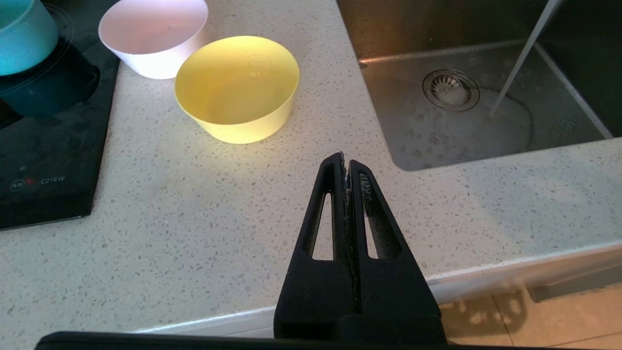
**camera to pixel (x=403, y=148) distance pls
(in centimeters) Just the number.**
59.8

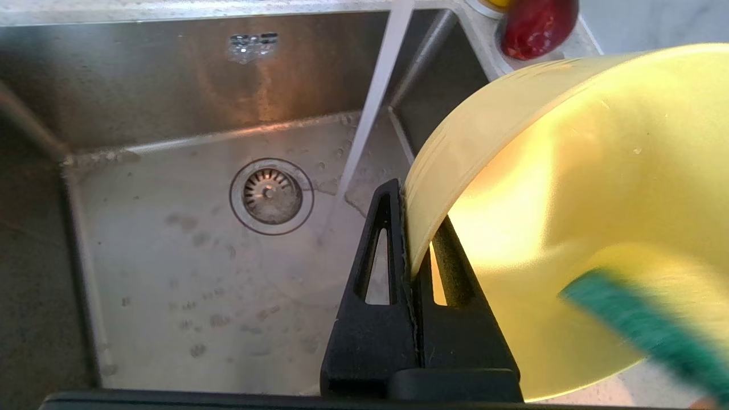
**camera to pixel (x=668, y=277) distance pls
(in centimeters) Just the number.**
13.7

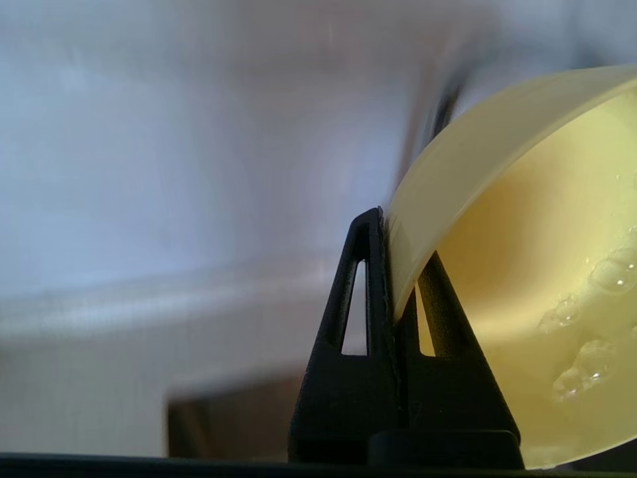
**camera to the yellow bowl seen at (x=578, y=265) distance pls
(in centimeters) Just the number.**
15.9

